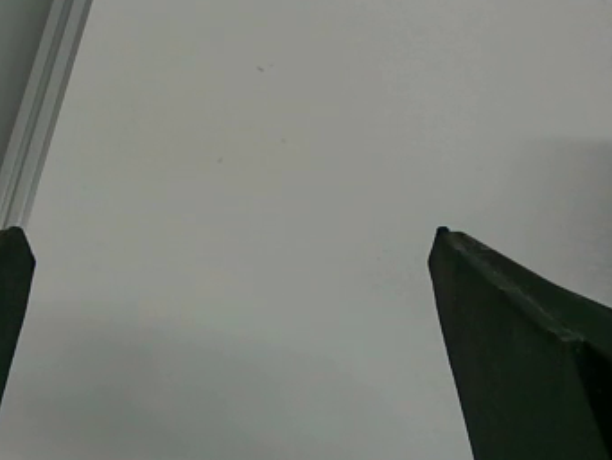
Prompt: Find the real distance, not the image one, between point <559, 214> and point <209, 275>. Report lengths in mm. Roughly is fine. Leave out the unit.
Response: 203

Prompt: What's the z-distance of point <209, 275> from the camera, in mm? Roughly is fine. Leave out the unit.
Response: 424

Prompt: Point <252, 290> is how far from point <83, 196>, in mm? Roughly is fine. Leave out the unit.
Response: 130

Prompt: Measure how far point <602, 65> and point <115, 414> are from each other. Report lengths in mm. Roughly is fine. Leave out the unit.
Response: 349

Prompt: Please tell me the depth of point <83, 196> as seen from the camera. Report lengths in mm. Roughly is fine. Leave out the unit.
Response: 450

Prompt: Give me the range from the camera to point <559, 214>. Report lengths in mm. Roughly is fine. Leave out the unit.
Response: 398

